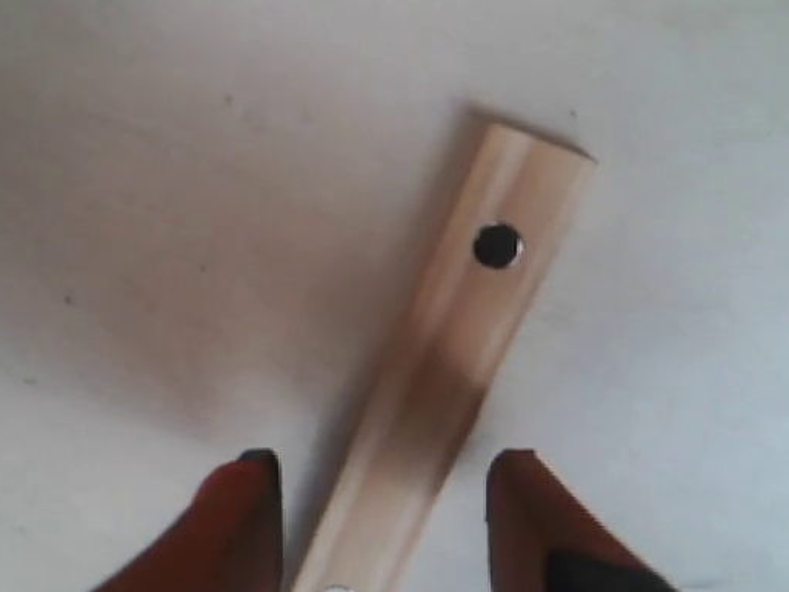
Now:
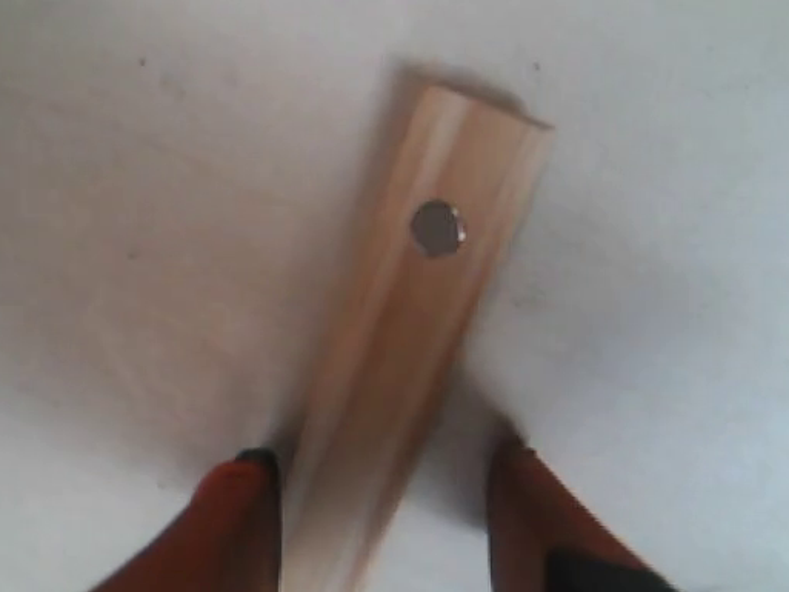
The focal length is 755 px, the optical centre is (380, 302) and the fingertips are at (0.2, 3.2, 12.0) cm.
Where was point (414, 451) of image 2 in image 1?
[459, 442]
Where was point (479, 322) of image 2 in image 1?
[522, 331]
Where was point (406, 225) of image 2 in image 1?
[470, 243]
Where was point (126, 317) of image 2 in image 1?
[192, 322]
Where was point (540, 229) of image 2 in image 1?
[573, 254]
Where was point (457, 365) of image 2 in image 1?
[502, 367]
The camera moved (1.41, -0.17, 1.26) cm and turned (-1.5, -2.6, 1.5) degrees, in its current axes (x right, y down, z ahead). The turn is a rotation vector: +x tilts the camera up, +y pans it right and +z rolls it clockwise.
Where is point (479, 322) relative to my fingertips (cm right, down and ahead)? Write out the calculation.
Match in image 1: (522, 331)
Lens distortion: small
Without the rotation = (522, 331) rotated by (1.5, 2.6, -1.5) degrees = (558, 307)
Disparity in x = 558 − 479 = 79 px
Pixels from centre = 558 − 380 = 178 px
Depth = (focal length × move right − pixels from centre × move ahead) / disparity = (755 × 1.41 − 178 × 1.26) / 79 = (1064.55 − 224.28) / 79 = 840.27 / 79 = 10.6 cm
Right of the camera = (x − centre x) × depth / focal length = (479 − 380) × 10.6 / 755 = 1.4 cm
Down from the camera = (y − centre y) × depth / focal length = (322 − 302) × 10.6 / 755 = 0.3 cm
Offset = (right, down, depth) − fingertips = (1.4, 0.3, 10.6) − (0.2, 3.2, 12.0) = (1.2, -2.9, -1.4) cm
Would the fingertips close on that exact spot? no
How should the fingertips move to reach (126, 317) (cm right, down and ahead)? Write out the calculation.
Match in image 1: (192, 322)
Lens distortion: small
Without the rotation = (192, 322) rotated by (1.5, 2.6, -1.5) degrees = (228, 307)
Disparity in x = 228 − 126 = 102 px
Pixels from centre = 228 − 380 = -152 px
Depth = (focal length × move right − pixels from centre × move ahead) / disparity = (755 × 1.41 − (-152) × 1.26) / 102 = (1064.55 − (-191.52)) / 102 = 1256.07 / 102 = 12.3 cm
Right of the camera = (x − centre x) × depth / focal length = (126 − 380) × 12.3 / 755 = -4.1 cm
Down from the camera = (y − centre y) × depth / focal length = (317 − 302) × 12.3 / 755 = 0.2 cm
Offset = (right, down, depth) − fingertips = (-4.1, 0.2, 12.3) − (0.2, 3.2, 12.0) = (-4.3, -3.0, 0.3) cm
Would the fingertips close on that exact spot? no
